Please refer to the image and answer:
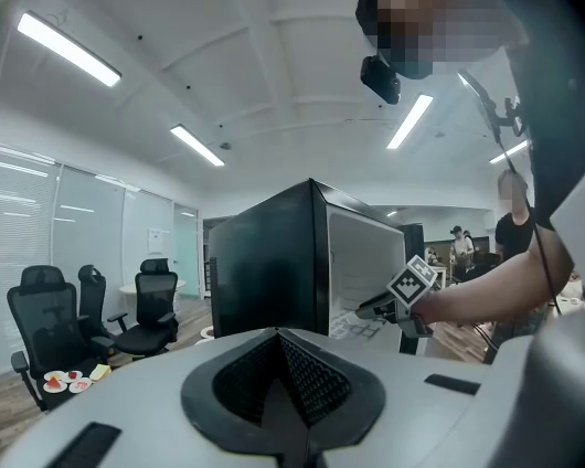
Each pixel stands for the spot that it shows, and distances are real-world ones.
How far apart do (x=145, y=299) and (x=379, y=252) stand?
6.757ft

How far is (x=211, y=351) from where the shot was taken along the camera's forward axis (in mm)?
69

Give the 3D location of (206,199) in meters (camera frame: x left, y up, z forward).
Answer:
(2.148, 0.917, 3.892)

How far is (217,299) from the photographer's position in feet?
1.09

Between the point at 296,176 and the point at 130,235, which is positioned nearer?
the point at 130,235

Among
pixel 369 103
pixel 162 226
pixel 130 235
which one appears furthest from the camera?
pixel 162 226

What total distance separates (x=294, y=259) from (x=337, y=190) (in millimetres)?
94

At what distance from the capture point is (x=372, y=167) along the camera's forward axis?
3.48 m

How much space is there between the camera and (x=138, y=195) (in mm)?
2240

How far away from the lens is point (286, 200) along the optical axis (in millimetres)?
176

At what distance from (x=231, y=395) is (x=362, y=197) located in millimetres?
3865

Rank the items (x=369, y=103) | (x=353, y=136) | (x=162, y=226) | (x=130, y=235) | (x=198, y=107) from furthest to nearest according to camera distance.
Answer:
1. (x=353, y=136)
2. (x=162, y=226)
3. (x=369, y=103)
4. (x=198, y=107)
5. (x=130, y=235)

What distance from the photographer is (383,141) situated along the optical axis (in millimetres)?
3269

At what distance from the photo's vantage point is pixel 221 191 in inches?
151.43

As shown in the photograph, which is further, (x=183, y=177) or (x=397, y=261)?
(x=183, y=177)

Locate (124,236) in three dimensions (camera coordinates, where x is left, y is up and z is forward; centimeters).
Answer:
(266.9, 1.3, 191.9)

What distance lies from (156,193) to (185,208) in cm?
96.6

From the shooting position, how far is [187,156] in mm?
3019

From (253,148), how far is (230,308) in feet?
12.96

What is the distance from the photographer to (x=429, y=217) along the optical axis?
12.203ft

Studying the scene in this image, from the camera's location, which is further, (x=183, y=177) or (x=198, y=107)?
(x=183, y=177)

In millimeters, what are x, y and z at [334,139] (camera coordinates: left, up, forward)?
(-946, 2058, 3411)

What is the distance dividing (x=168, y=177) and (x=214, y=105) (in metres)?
1.77
